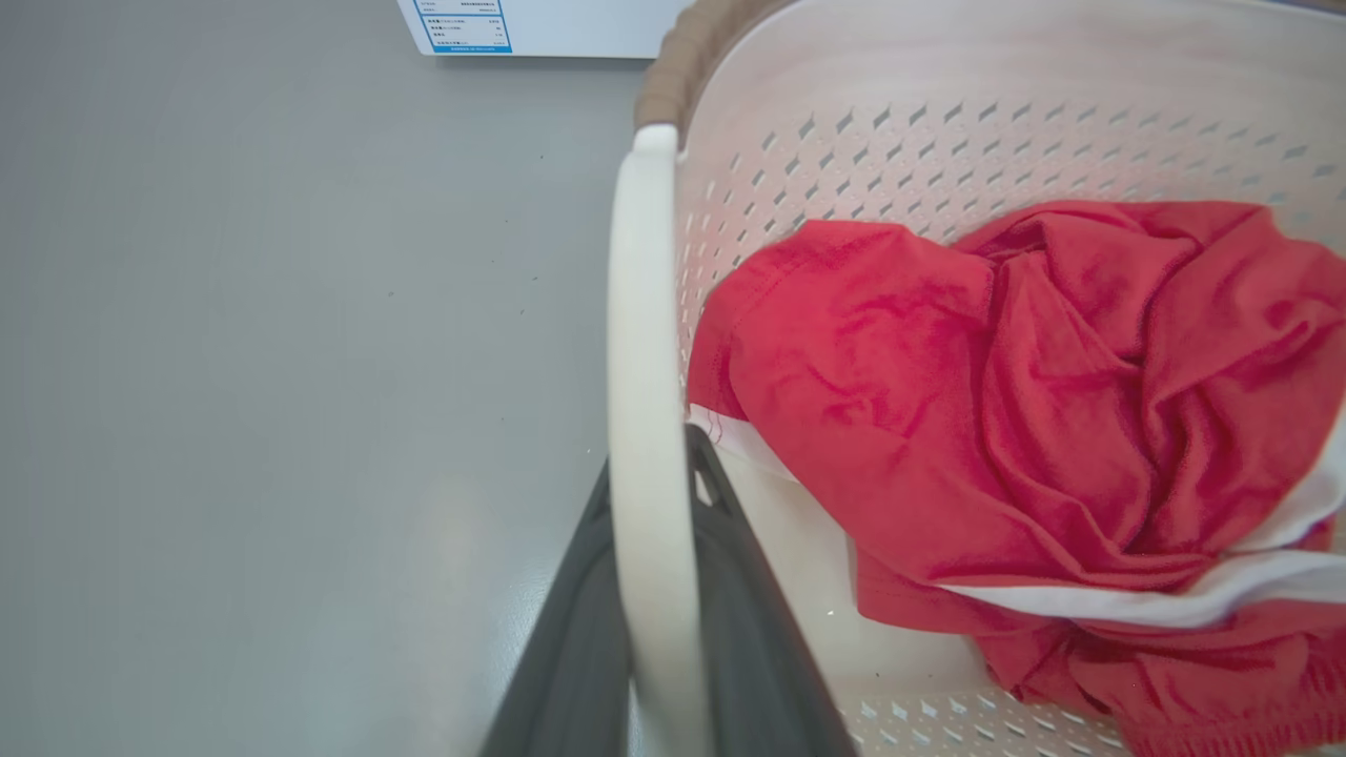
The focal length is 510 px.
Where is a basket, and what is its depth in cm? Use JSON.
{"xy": [928, 114], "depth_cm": 16.1}
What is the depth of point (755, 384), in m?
0.220
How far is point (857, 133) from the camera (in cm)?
16.6
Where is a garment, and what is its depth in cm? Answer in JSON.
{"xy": [1039, 395], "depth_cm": 18.3}
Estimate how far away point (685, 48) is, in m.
0.100
